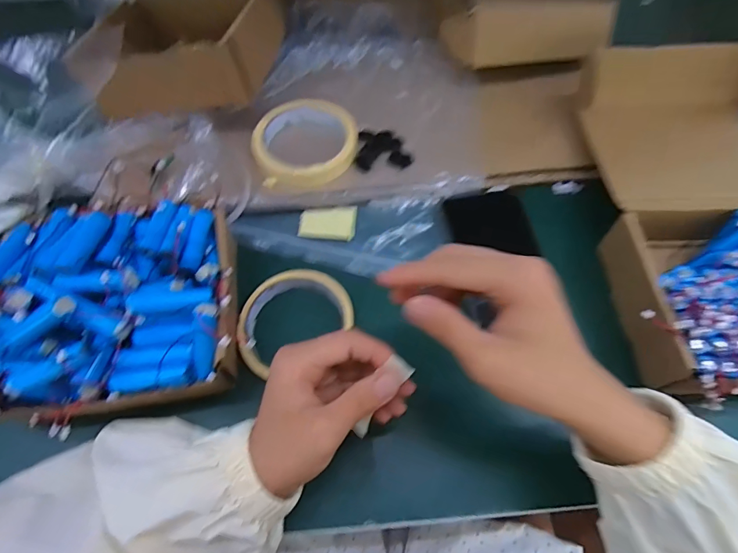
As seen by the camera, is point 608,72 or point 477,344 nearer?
point 477,344

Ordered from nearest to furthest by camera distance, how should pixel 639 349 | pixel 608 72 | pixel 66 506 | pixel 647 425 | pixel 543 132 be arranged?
pixel 647 425 → pixel 66 506 → pixel 639 349 → pixel 608 72 → pixel 543 132

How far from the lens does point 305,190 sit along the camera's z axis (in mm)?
389

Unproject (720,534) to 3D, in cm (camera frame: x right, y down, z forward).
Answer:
(16.6, 12.2, 19.7)

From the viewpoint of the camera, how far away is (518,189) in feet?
1.334

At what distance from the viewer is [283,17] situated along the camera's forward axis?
1.402 ft

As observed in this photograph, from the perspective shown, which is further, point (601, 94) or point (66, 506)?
point (601, 94)

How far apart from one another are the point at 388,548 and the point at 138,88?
50.8 centimetres

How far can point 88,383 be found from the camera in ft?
0.868

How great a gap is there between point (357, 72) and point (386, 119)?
74 mm

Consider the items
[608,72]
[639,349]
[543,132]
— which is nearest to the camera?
[639,349]

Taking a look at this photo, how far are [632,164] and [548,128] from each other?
0.292ft

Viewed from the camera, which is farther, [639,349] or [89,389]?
[639,349]

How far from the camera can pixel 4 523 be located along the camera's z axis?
24.4cm

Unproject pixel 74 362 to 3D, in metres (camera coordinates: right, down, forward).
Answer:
(-0.179, 0.052, 0.254)

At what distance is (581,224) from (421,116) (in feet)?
0.628

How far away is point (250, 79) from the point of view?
372 mm

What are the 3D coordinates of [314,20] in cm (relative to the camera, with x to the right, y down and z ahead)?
(-6.0, -28.3, 46.2)

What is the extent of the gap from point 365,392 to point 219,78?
0.945ft

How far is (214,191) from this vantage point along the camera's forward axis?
333 mm

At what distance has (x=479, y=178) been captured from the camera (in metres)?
0.398

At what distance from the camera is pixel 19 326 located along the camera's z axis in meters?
0.258

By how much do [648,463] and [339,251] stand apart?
264 millimetres
